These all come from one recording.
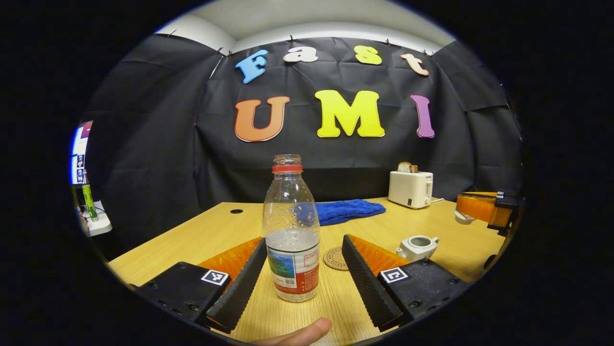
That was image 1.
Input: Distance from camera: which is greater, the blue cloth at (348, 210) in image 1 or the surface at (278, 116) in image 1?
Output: the surface at (278, 116) in image 1
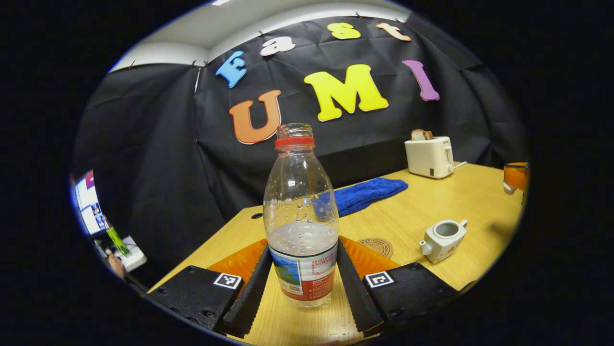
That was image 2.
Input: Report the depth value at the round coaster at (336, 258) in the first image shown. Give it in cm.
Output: 25.0 cm
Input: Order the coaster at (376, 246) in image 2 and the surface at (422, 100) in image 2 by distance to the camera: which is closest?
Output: the coaster at (376, 246) in image 2
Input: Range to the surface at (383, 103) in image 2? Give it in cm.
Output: 56.1 cm
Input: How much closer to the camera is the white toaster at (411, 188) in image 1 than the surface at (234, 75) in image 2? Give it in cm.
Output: 11.7 cm
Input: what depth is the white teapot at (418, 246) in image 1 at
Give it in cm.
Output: 16.2 cm
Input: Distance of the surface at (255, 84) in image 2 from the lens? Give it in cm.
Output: 62.6 cm
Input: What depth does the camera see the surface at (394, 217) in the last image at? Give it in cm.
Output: 32.4 cm
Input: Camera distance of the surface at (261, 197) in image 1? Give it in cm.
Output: 69.5 cm
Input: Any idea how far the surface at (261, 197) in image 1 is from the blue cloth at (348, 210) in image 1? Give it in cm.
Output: 41.6 cm
